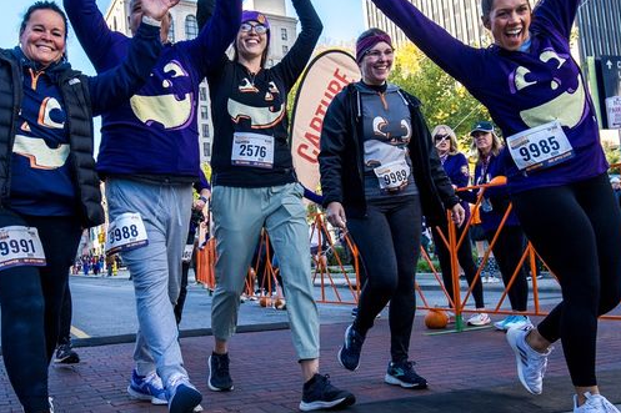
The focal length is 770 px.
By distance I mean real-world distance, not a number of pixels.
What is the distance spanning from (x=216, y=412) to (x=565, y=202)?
1.82 metres

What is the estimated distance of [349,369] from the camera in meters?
4.59

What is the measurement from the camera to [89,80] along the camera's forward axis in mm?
3493

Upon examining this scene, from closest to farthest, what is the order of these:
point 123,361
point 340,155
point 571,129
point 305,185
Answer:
point 571,129 < point 340,155 < point 123,361 < point 305,185

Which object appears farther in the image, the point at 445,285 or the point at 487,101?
the point at 445,285

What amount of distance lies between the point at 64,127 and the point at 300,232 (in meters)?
1.30

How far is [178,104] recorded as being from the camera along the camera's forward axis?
151 inches

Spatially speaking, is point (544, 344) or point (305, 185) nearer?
point (544, 344)

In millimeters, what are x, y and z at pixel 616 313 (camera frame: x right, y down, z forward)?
(3051, 1076, 7951)

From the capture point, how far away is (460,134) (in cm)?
3807

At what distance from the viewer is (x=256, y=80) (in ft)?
13.5

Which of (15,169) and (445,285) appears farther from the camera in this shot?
(445,285)

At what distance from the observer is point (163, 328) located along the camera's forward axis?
11.0ft

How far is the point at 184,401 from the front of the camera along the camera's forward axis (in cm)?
309

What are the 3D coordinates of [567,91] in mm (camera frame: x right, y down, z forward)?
(1132, -510, 3483)

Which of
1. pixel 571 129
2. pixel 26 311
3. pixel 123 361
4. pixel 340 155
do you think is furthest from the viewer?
pixel 123 361

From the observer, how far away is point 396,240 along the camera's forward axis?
4.43 m

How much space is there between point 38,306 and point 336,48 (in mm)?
6890

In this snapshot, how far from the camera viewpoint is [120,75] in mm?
3521

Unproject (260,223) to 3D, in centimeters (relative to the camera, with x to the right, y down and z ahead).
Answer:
(-26, 9, 393)

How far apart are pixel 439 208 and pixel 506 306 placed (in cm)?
734

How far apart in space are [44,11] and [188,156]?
0.95 metres

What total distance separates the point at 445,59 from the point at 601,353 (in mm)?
2865
